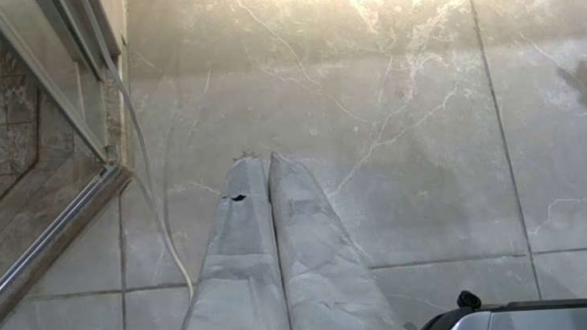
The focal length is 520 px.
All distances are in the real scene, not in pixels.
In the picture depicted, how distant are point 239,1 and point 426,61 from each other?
12.41 inches

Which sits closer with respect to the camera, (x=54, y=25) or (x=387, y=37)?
(x=54, y=25)

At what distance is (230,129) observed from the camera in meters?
0.790

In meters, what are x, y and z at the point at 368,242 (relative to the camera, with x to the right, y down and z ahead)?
(0.103, 0.114, 0.761)

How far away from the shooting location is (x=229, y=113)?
797 mm

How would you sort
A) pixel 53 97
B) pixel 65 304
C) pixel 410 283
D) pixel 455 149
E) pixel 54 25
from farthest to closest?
1. pixel 455 149
2. pixel 410 283
3. pixel 65 304
4. pixel 54 25
5. pixel 53 97

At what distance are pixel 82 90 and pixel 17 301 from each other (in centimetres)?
30.4

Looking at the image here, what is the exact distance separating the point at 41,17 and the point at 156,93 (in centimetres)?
28.2

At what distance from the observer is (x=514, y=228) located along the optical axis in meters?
0.794

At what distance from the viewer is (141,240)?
717mm

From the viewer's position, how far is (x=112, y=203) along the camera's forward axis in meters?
0.729

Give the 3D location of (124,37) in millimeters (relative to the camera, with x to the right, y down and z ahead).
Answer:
(-272, -201, 802)

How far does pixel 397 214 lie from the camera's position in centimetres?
77.9

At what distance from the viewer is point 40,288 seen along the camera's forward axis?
66.7 cm

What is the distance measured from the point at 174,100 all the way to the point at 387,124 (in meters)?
0.330

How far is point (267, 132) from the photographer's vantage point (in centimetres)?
79.5

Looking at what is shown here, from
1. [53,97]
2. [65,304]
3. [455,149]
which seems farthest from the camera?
[455,149]

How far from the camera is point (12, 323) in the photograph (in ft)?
2.115

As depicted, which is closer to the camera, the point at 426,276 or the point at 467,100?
the point at 426,276

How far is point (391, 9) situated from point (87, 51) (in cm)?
49.1

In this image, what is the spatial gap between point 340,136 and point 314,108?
6.0cm

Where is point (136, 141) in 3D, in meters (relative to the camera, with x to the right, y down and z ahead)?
(-0.243, -0.036, 0.765)

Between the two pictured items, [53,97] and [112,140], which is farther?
[112,140]
